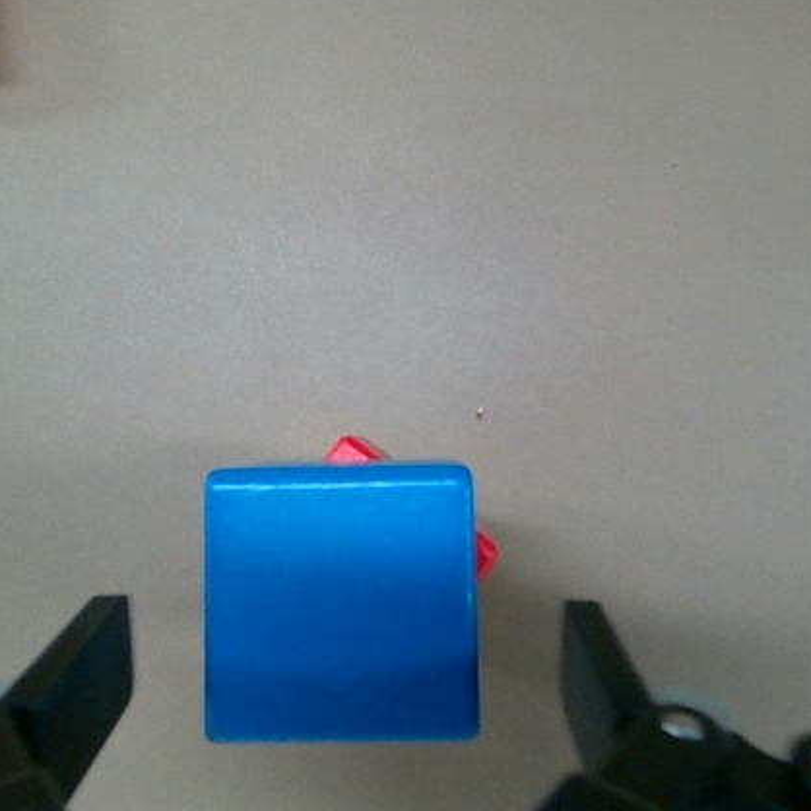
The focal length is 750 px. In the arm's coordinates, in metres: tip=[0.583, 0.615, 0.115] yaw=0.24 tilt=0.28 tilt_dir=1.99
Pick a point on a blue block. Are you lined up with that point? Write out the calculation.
Blue block: at (338, 600)
Where the gripper would land: (355, 621)
Error right in the picture ≈ 0.002 m
Error up in the picture ≈ 0.011 m
Picture right, in the arm's axes = (cos(yaw), sin(yaw)) = (cos(0.24), sin(0.24)) = (0.971, 0.238)
Picture up, in the arm's axes = (-sin(yaw), cos(yaw)) = (-0.238, 0.971)
Move = error right × picture right + error up × picture up = 0.002 × (0.971, 0.238) + 0.011 × (-0.238, 0.971) = (-0.001, 0.011) m
Target = tip + move = (0.583, 0.615) + (-0.001, 0.011) = (0.582, 0.626) m
Distance to move = √((-0.001)² + 0.011²) = 0.011 m
Lined up (within 0.02 m)? 0.011 < 0.02, so yes
